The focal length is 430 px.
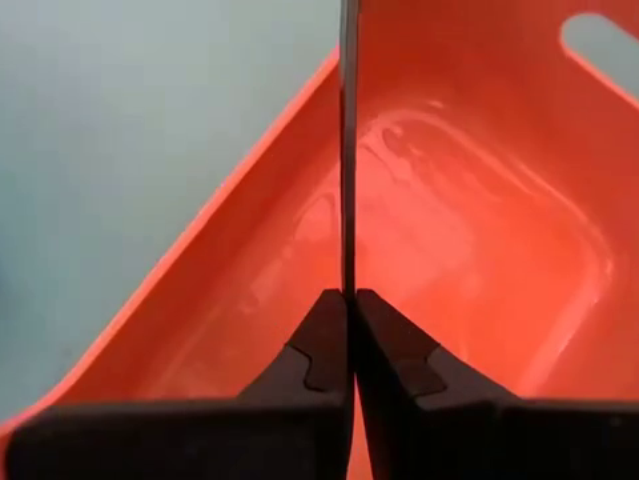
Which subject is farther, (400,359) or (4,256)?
(4,256)

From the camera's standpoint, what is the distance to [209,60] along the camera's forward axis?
0.573ft

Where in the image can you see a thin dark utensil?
[350,147]

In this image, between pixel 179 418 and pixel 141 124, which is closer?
pixel 179 418

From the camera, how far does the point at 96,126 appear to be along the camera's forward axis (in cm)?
17.3

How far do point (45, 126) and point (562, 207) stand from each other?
0.693ft

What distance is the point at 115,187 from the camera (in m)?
0.173

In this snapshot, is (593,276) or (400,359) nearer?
(400,359)

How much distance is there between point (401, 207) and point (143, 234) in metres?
0.105

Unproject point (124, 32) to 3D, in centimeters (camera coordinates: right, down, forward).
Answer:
(-8.0, -8.5, 17.4)

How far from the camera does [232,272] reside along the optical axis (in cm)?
16.9

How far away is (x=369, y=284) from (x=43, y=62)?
0.162m

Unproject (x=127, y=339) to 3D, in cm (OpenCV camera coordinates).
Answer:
(-6.0, 3.1, 13.2)

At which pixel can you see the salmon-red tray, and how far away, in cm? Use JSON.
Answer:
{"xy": [474, 240], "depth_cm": 17.1}

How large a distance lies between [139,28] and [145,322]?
0.398 feet

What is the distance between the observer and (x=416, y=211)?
6.75 inches

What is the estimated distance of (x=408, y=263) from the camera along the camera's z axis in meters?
0.171

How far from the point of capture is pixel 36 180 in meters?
0.173

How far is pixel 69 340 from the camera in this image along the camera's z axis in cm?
17.1
